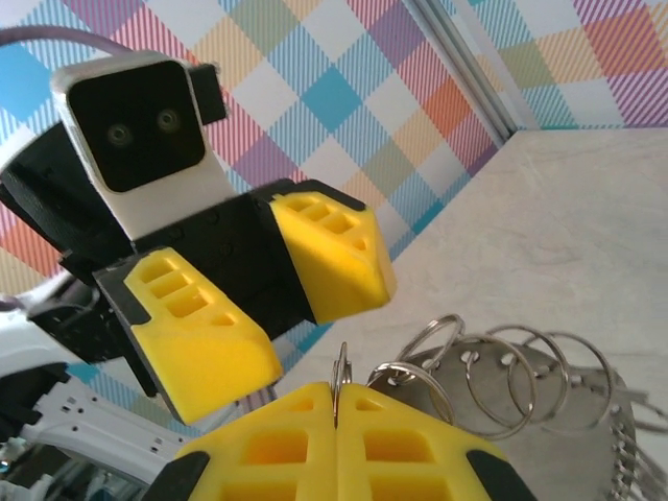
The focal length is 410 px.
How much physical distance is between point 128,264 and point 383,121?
72.5 centimetres

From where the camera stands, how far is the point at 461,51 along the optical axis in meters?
0.783

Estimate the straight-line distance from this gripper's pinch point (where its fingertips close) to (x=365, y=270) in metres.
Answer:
0.047

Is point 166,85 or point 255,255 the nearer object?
point 166,85

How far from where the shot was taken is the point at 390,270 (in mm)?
134

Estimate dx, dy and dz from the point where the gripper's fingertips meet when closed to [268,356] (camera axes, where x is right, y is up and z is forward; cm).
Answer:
(-1.7, 0.9, 1.1)

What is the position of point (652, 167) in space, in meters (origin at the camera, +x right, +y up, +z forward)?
(0.424, 0.111, 0.532)

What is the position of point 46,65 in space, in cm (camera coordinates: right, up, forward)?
(-42.6, 28.1, 61.2)

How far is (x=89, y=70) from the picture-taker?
0.137 m

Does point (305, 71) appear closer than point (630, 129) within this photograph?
No

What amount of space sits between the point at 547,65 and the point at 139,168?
28.52 inches

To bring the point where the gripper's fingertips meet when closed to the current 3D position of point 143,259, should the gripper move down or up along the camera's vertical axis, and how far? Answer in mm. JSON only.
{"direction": "up", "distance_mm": 33}

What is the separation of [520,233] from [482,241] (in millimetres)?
62

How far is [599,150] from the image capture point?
0.622 m

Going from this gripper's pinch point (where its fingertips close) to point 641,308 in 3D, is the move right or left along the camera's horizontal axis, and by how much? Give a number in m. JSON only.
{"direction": "right", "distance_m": 0.322}

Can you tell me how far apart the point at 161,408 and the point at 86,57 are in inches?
24.81

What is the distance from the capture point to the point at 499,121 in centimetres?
85.2

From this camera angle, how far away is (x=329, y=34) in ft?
2.378

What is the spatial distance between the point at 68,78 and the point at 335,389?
0.130 metres

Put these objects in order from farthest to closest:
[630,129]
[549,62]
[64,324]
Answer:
[549,62] > [630,129] > [64,324]

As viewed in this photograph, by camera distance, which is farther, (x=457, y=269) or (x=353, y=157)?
(x=353, y=157)

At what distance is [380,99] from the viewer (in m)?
0.783

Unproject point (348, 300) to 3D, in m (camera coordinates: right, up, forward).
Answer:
(0.007, -0.017, 0.148)

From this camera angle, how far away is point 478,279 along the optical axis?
61.3 cm

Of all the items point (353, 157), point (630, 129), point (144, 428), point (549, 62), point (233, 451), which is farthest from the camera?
point (353, 157)

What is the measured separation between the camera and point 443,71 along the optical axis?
2.653 ft

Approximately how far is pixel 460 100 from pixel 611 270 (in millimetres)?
497
